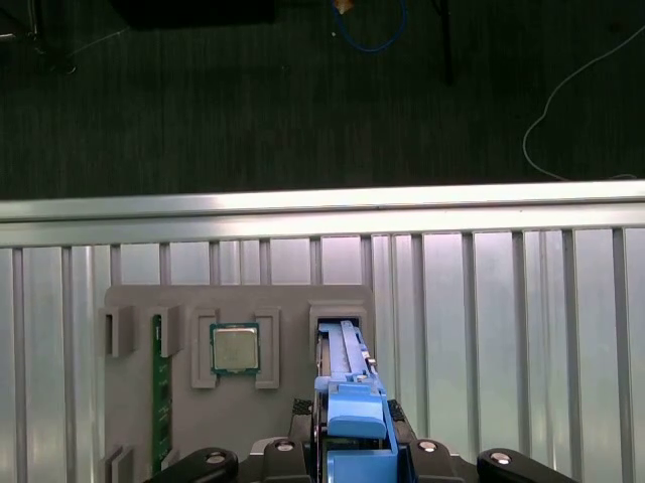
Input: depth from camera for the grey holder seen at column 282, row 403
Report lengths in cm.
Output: Around 30.1 centimetres.
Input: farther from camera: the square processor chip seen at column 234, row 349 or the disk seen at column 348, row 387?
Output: The square processor chip, it's more distant.
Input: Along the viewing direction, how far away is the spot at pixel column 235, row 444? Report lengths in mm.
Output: Estimated at 301 millimetres.
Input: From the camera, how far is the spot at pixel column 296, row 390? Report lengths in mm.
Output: 301 millimetres or so.
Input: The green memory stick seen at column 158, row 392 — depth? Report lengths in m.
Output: I'd say 0.284 metres.
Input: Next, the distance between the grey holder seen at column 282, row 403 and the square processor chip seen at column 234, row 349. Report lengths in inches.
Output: approx 2.2 inches
